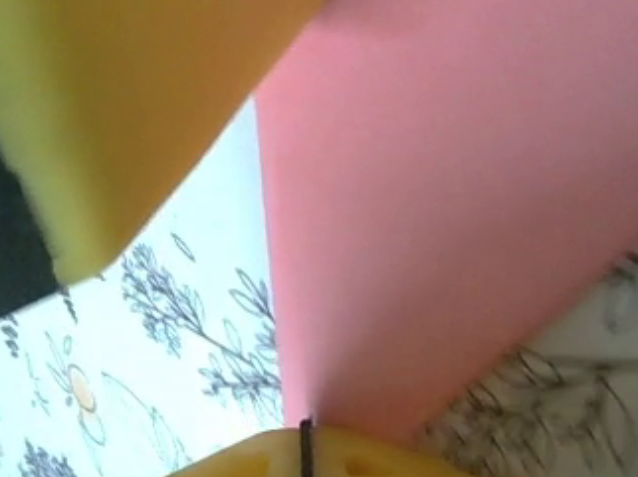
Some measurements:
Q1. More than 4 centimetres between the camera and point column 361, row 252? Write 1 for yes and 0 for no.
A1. 1

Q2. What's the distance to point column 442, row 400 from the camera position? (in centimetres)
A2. That's 8.3 centimetres.

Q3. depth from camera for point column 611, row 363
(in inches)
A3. About 2.7 inches from the camera.

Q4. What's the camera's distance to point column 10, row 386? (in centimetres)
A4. Depth: 19.7 centimetres.

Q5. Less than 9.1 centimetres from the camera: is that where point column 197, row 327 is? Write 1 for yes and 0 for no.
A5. 0

